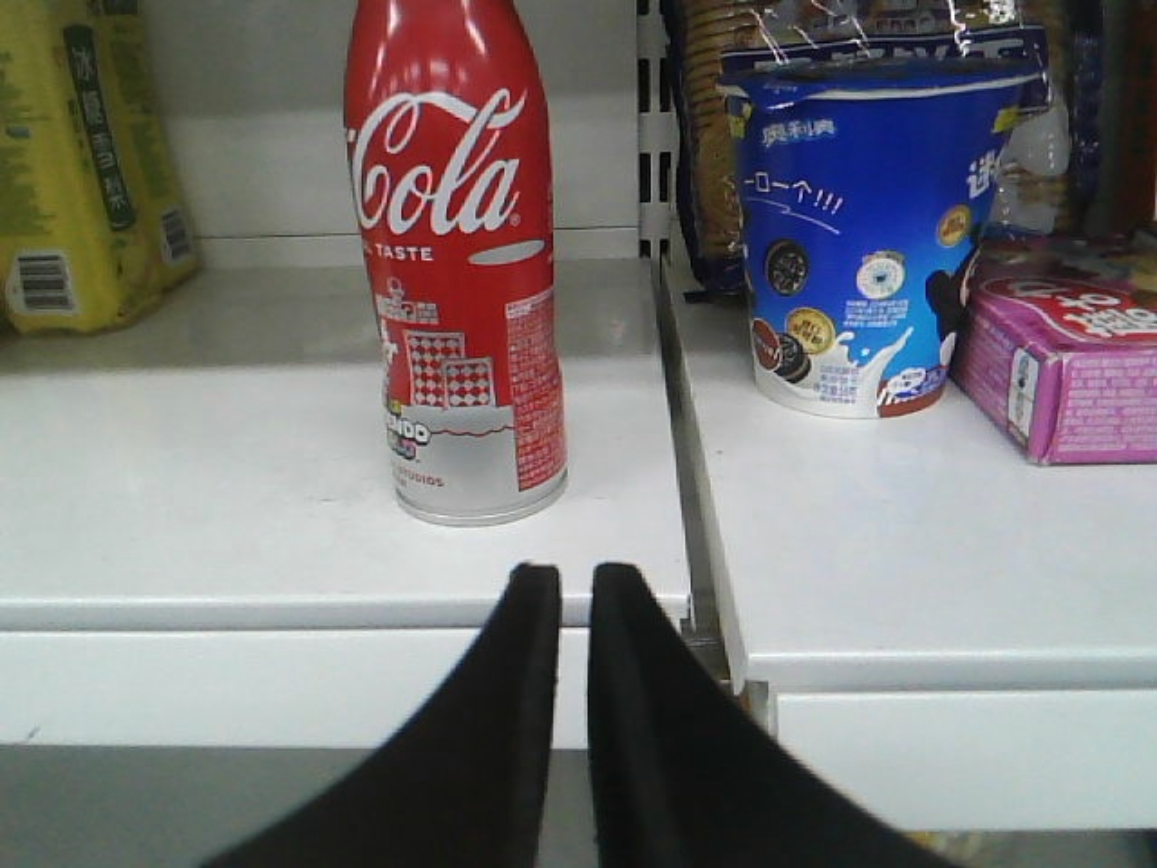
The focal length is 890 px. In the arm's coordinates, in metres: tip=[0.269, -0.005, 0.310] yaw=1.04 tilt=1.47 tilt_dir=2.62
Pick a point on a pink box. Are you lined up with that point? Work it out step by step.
Pink box: at (1067, 353)
Spot straight below the gripper: (579, 628)
Error right in the picture ≈ 0.138 m
Error up in the picture ≈ 0.139 m
Picture right, in the arm's axes = (cos(yaw), sin(yaw)) = (cos(1.04), sin(1.04)) = (0.506, 0.862)
Picture up, in the arm's axes = (-sin(yaw), cos(yaw)) = (-0.862, 0.506)
Move = error right * picture right + error up * picture up = 0.138 * (0.506, 0.862) + 0.139 * (-0.862, 0.506) = (-0.050, 0.189) m
Goal = tip + move = (0.269, -0.005) + (-0.050, 0.189) = (0.219, 0.184) m
Length of the move = sqrt((-0.050)^2 + 0.189^2) = 0.196 m
Lined up (within 0.02 m)? 0.196 >= 0.02, so no
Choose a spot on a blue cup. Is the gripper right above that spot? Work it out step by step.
Blue cup: at (850, 235)
Spot straight below the gripper: (579, 628)
Error right in the picture ≈ 0.085 m
Error up in the picture ≈ 0.174 m
Picture right, in the arm's axes = (cos(yaw), sin(yaw)) = (cos(1.04), sin(1.04)) = (0.506, 0.862)
Picture up, in the arm's axes = (-sin(yaw), cos(yaw)) = (-0.862, 0.506)
Move = error right * picture right + error up * picture up = 0.085 * (0.506, 0.862) + 0.174 * (-0.862, 0.506) = (-0.107, 0.161) m
Goal = tip + move = (0.269, -0.005) + (-0.107, 0.161) = (0.162, 0.156) m
Length of the move = sqrt((-0.107)^2 + 0.161^2) = 0.193 m
Lined up (within 0.02 m)? 0.193 >= 0.02, so no
